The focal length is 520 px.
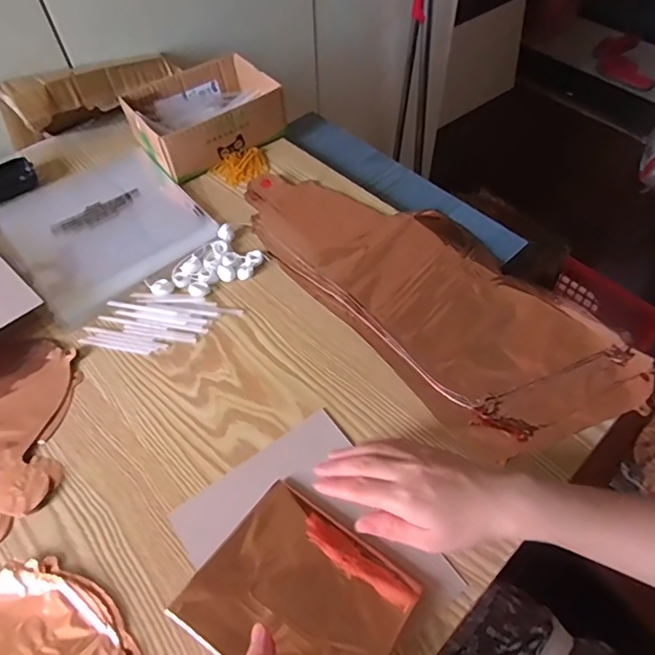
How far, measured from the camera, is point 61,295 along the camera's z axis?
583 millimetres

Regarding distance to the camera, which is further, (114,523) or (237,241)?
(237,241)

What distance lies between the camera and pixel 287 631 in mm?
358

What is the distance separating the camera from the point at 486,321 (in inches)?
21.62

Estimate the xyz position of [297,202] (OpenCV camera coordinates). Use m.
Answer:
(-0.038, -0.159, 0.655)

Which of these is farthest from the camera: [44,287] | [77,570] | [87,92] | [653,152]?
[653,152]

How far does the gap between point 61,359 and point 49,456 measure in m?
0.103

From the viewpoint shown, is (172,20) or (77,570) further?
(172,20)

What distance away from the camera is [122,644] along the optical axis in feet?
1.268

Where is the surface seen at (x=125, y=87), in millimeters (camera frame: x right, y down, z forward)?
(-291, -345, 746)

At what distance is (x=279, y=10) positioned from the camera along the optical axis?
92.5 cm

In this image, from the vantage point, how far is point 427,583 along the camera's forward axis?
0.406 m

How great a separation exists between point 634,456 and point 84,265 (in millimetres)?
857

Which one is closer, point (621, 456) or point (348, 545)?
point (348, 545)

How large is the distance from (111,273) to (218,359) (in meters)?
0.183

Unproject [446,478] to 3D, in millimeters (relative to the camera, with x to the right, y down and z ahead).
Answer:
(89, 112, 382)

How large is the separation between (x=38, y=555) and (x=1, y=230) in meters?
0.412

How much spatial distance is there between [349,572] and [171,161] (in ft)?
1.732

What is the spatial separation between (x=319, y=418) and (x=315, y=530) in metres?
0.105

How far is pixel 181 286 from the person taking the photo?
0.581 meters

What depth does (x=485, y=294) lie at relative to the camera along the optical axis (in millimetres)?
573

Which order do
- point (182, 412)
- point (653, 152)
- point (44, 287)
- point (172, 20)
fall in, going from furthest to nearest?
point (653, 152)
point (172, 20)
point (44, 287)
point (182, 412)

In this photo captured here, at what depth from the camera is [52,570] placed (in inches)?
16.45
